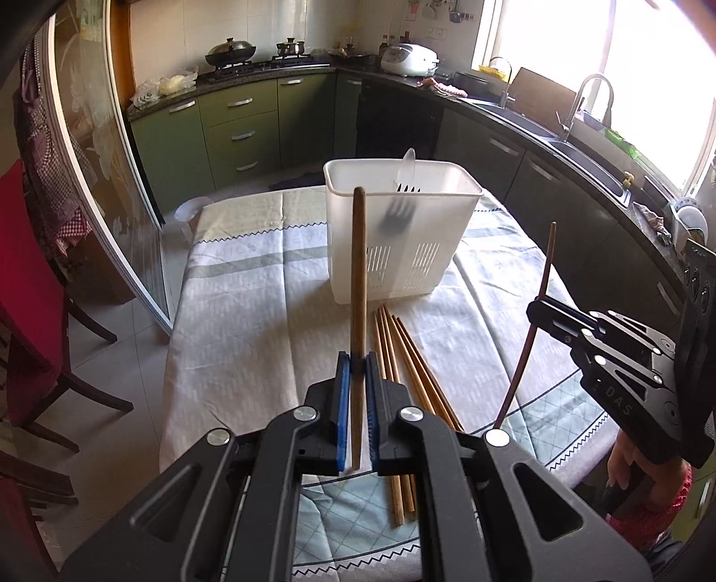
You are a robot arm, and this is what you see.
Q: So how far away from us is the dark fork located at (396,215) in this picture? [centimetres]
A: From the lens, the dark fork located at (396,215) is about 22.7 centimetres away.
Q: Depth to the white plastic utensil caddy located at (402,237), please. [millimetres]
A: From where the picture was taken, the white plastic utensil caddy located at (402,237) is about 251 millimetres away.
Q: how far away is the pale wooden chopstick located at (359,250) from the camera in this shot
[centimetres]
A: Seen from the camera, the pale wooden chopstick located at (359,250) lies at a depth of 11.5 centimetres.
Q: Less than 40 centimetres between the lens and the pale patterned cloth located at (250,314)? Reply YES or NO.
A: YES.
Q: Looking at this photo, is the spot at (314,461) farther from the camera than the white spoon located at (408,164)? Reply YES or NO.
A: NO.
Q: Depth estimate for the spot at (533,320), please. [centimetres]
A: The distance from the camera to the spot at (533,320) is 16.4 centimetres.
